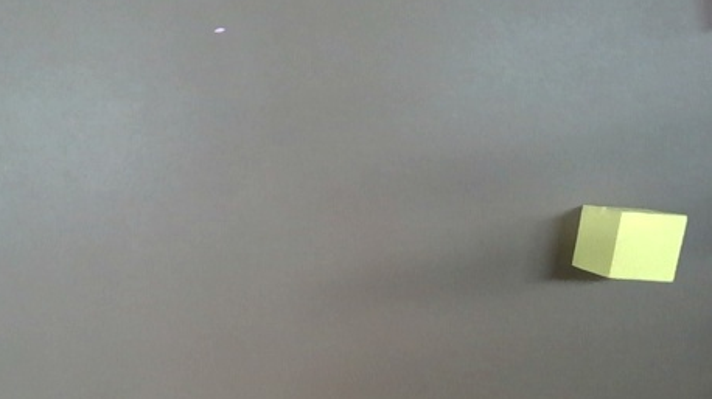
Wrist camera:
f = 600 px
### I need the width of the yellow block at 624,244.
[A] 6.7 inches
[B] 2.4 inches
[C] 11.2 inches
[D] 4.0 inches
[B] 2.4 inches

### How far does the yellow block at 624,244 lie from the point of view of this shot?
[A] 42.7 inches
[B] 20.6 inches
[B] 20.6 inches

